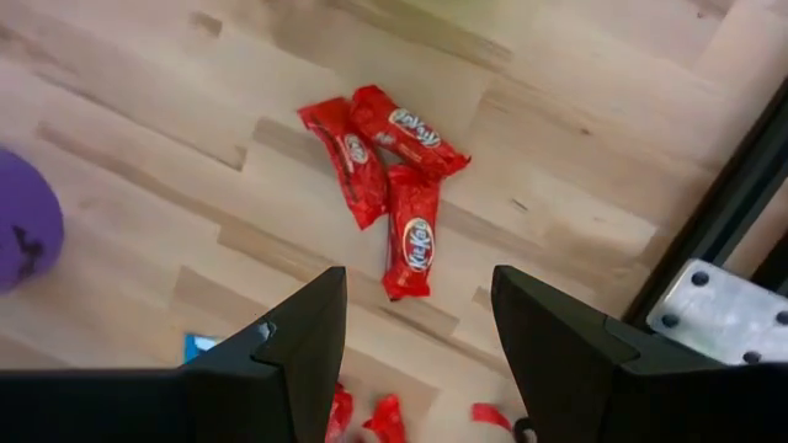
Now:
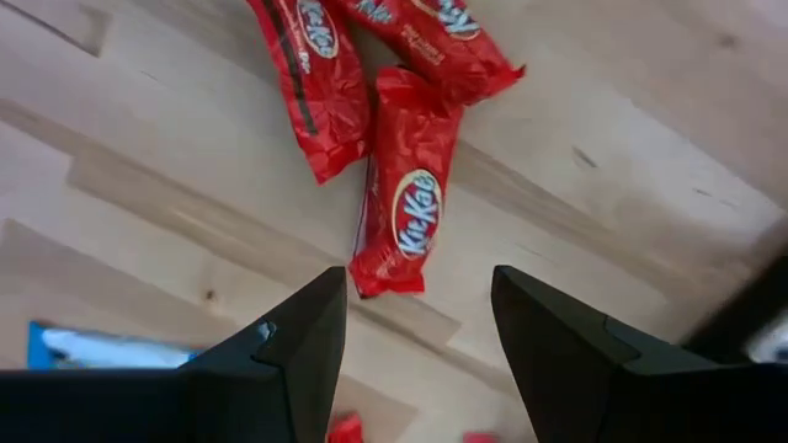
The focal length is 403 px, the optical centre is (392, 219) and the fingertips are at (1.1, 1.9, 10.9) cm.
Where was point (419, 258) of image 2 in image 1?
[423, 271]
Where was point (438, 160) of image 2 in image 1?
[428, 211]
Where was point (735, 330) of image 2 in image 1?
[644, 308]
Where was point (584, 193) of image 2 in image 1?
[523, 226]
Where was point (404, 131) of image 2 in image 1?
[405, 196]
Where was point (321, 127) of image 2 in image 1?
[361, 198]
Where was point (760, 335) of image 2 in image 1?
[654, 309]
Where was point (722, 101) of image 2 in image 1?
[594, 165]
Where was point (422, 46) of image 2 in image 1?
[410, 153]
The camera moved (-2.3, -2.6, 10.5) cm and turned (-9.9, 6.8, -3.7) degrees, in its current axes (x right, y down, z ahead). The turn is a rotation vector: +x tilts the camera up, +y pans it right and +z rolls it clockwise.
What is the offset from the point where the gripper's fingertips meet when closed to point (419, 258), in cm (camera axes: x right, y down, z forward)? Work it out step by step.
Match in image 1: (423, 271)
Lens distortion: small
Corrected for the turn = (423, 271) rotated by (9.9, -6.8, 3.7) degrees = (374, 201)
Parallax in y = 201 - 258 = -57 px
Pixels from centre = 201 - 219 = -18 px
Depth = (focal length * move down - pixels from centre * move ahead) / parallax = (403 * (-2.6) - (-18) * 10.5) / (-57) = (-1047.8 - (-189)) / (-57) = -858.8 / (-57) = 15.1 cm
Right of the camera = (x - centre x) * depth / focal length = (419 - 392) * 15.1 / 403 = 1.0 cm
Down from the camera = (y - centre y) * depth / focal length = (258 - 219) * 15.1 / 403 = 1.5 cm
Offset = (right, down, depth) - fingertips = (1.0, 1.5, 15.1) - (1.1, 1.9, 10.9) = (-0.1, -0.4, 4.2) cm
Between the fingers? no
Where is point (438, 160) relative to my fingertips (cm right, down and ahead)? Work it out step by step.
Match in image 1: (428, 211)
Lens distortion: small
Corrected for the turn = (428, 211) rotated by (9.9, -6.8, 3.7) degrees = (383, 141)
Parallax in x = 383 - 438 = -55 px
Pixels from centre = 383 - 392 = -9 px
Depth = (focal length * move right - pixels from centre * move ahead) / parallax = (403 * (-2.3) - (-9) * 10.5) / (-55) = (-926.9 - (-94.5)) / (-55) = -832.4 / (-55) = 15.1 cm
Right of the camera = (x - centre x) * depth / focal length = (438 - 392) * 15.1 / 403 = 1.7 cm
Down from the camera = (y - centre y) * depth / focal length = (160 - 219) * 15.1 / 403 = -2.2 cm
Offset = (right, down, depth) - fingertips = (1.7, -2.2, 15.1) - (1.1, 1.9, 10.9) = (0.6, -4.1, 4.2) cm
Between the fingers? no
